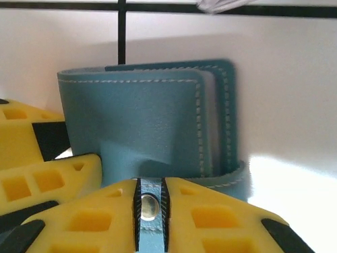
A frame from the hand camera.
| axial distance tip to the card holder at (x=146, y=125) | 2 cm |
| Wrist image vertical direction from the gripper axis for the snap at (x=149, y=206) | Down |
